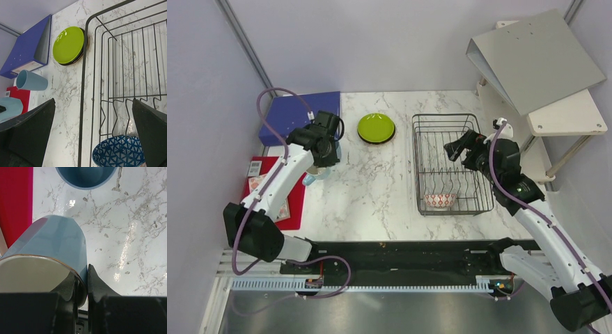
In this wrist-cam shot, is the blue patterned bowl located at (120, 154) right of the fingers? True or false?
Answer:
true
